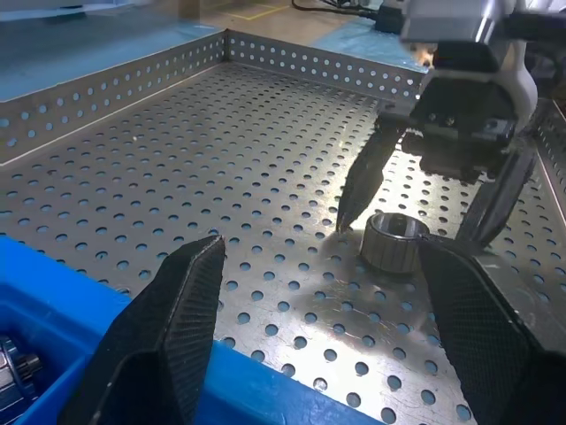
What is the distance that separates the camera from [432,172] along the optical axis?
0.212 m

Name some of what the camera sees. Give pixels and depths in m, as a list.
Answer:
- roller [393,242]: 0.197 m

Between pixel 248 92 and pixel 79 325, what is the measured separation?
34.7 cm

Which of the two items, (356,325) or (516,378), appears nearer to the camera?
(516,378)

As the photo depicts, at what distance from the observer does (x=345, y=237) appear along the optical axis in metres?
0.228

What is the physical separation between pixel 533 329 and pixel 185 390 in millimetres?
66

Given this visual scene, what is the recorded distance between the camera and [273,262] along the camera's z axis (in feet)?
0.677

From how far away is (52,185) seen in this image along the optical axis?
243mm

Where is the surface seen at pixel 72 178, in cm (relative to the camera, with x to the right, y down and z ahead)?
(-15.5, -2.7, 25.1)

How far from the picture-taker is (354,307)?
185mm

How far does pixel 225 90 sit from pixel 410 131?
258 millimetres

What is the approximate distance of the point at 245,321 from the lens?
0.174m

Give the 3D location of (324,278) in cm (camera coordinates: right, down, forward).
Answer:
(2.3, 3.6, 20.0)

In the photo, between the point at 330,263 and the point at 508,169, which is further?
the point at 330,263

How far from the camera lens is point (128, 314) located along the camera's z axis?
0.067 metres

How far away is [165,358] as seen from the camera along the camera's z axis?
0.202 feet

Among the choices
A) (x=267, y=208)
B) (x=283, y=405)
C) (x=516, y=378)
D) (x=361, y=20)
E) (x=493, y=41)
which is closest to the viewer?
(x=516, y=378)

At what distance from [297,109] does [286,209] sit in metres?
0.173
